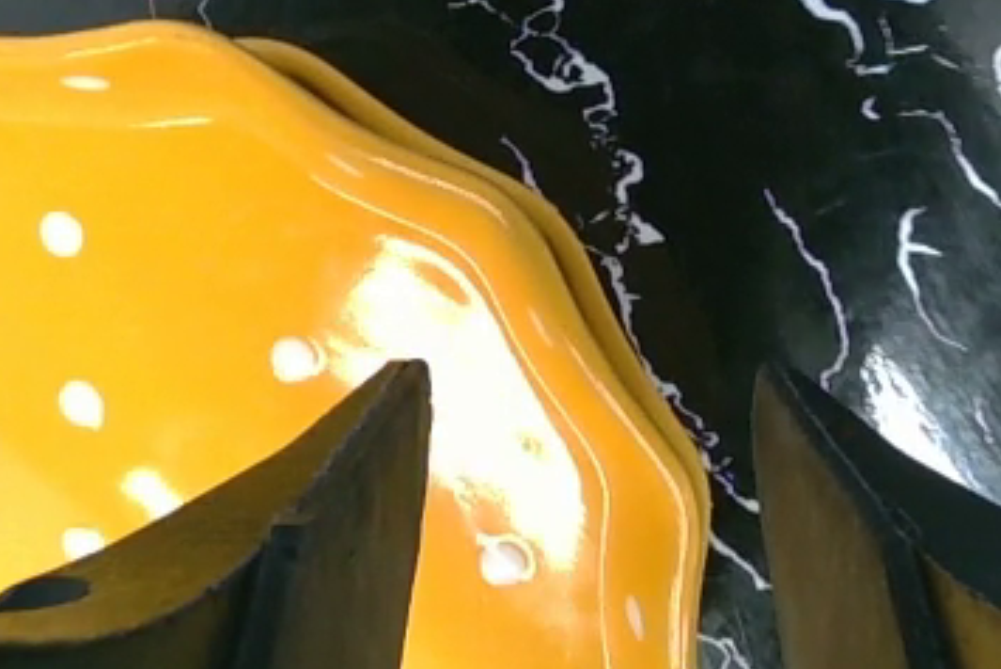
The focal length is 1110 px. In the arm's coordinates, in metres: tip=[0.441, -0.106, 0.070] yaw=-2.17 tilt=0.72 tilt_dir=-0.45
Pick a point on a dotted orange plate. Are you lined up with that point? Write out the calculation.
Dotted orange plate: at (21, 289)
Where the gripper would land if it went straight down: (612, 343)
Error right in the image ≈ -0.102 m
Error up in the image ≈ 0.007 m
Image right, in the arm's axes = (cos(yaw), sin(yaw)) = (cos(-2.17), sin(-2.17)) = (-0.564, -0.826)
Image up, in the arm's axes = (-sin(yaw), cos(yaw)) = (0.826, -0.564)
Move = error right * image right + error up * image up = -0.102 * (-0.564, -0.826) + 0.007 * (0.826, -0.564) = (0.063, 0.080) m
Goal = tip + move = (0.441, -0.106) + (0.063, 0.080) = (0.504, -0.026) m
Length of the move = sqrt(0.063^2 + 0.080^2) = 0.102 m
Lined up (within 0.02 m)? 0.102 >= 0.02, so no
